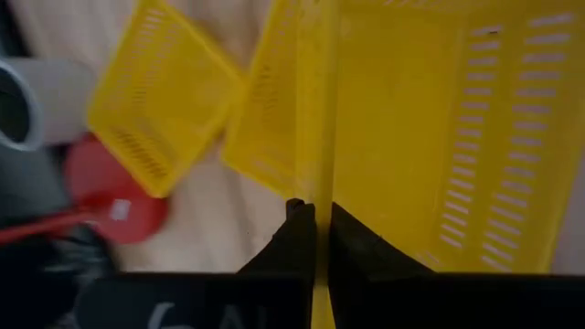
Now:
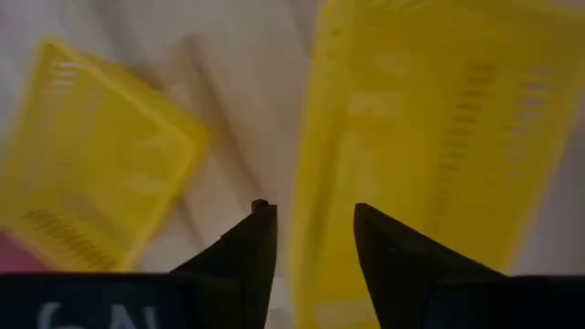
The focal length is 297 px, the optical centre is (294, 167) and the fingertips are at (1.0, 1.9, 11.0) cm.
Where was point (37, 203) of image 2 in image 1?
[117, 120]
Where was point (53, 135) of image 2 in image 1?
[136, 67]
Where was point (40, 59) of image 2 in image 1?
[139, 6]
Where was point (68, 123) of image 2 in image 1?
[147, 59]
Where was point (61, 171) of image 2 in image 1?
[136, 98]
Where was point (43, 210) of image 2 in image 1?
[121, 126]
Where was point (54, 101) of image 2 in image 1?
[143, 40]
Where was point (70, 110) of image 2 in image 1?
[151, 48]
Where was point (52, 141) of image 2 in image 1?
[135, 72]
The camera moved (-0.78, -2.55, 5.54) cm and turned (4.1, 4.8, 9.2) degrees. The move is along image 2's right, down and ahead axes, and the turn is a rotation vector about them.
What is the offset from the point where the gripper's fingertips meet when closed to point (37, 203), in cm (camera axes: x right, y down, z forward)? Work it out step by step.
Same point in image 1: (117, 120)
Lens distortion: small
Without the rotation = (117, 120) rotated by (-4.1, -4.8, -9.2) degrees = (79, 172)
Disparity in x = 79 − 37 = 42 px
Pixels from centre = 79 − 294 = -215 px
Depth = (focal length × move right − pixels from centre × move ahead) / disparity = (297 × (-0.78) − (-215) × 5.54) / 42 = (-231.66 − (-1191.1)) / 42 = 959.44 / 42 = 22.8 cm
Right of the camera ≈ -20.0 cm
Down from the camera ≈ 2.8 cm
Offset = (right, down, depth) − fingertips = (-20.0, 2.8, 22.8) − (1.0, 1.9, 11.0) = (-21.0, 0.9, 11.8) cm
Between the fingers? no
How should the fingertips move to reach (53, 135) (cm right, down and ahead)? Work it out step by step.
Same point in image 1: (136, 67)
Lens distortion: small
Without the rotation = (136, 67) rotated by (-4.1, -4.8, -9.2) degrees = (93, 115)
Disparity in x = 93 − 53 = 40 px
Pixels from centre = 93 − 294 = -201 px
Depth = (focal length × move right − pixels from centre × move ahead) / disparity = (297 × (-0.78) − (-201) × 5.54) / 40 = (-231.66 − (-1113.54)) / 40 = 881.88 / 40 = 22.0 cm
Right of the camera ≈ -18.1 cm
Down from the camera ≈ -2.4 cm
Offset = (right, down, depth) − fingertips = (-18.1, -2.4, 22.0) − (1.0, 1.9, 11.0) = (-19.1, -4.3, 11.0) cm
Between the fingers? no
